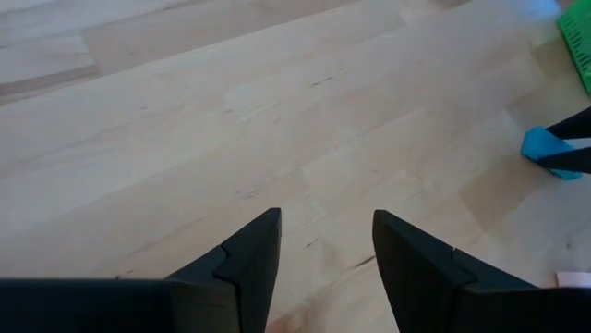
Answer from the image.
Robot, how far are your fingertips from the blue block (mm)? 343 mm
